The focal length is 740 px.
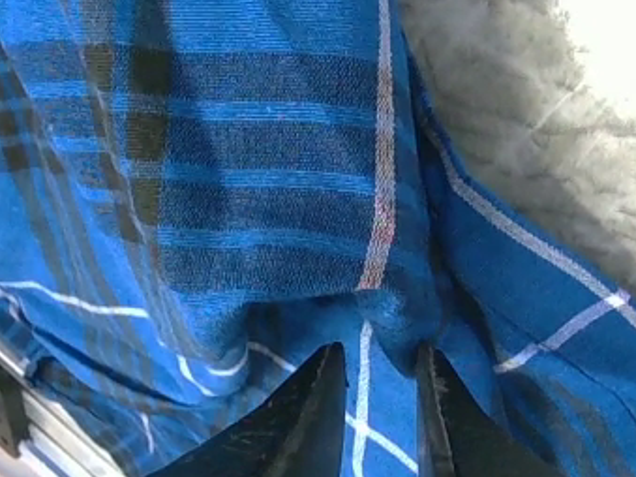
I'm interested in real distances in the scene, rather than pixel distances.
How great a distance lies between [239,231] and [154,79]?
0.099 feet

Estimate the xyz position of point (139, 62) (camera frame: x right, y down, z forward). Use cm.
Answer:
(-3.0, -3.0, 13.3)

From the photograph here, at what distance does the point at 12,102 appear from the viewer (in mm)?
227

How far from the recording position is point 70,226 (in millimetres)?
234

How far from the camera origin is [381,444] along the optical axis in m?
0.188

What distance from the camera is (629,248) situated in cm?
13.6

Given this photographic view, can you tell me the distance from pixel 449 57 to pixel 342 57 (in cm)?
2.9

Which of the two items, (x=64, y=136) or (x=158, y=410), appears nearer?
(x=64, y=136)

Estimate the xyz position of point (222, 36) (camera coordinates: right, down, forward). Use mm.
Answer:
(-16, -34, 128)

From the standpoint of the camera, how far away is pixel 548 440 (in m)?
0.164

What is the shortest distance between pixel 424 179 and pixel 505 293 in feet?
0.097

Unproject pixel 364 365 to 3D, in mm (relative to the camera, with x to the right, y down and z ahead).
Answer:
(11, 30, 176)

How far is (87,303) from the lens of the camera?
0.250 meters

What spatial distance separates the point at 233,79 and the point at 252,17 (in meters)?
0.011

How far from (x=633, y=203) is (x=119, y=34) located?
96 mm

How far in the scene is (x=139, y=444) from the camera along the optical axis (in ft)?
1.030

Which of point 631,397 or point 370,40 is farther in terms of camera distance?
point 631,397

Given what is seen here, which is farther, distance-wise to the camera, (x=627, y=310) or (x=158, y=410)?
(x=158, y=410)

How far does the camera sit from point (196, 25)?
13.0 cm

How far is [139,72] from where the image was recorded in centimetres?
13.4

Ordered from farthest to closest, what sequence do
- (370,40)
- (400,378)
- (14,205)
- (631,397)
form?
(14,205)
(400,378)
(631,397)
(370,40)

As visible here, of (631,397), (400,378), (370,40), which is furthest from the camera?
(400,378)
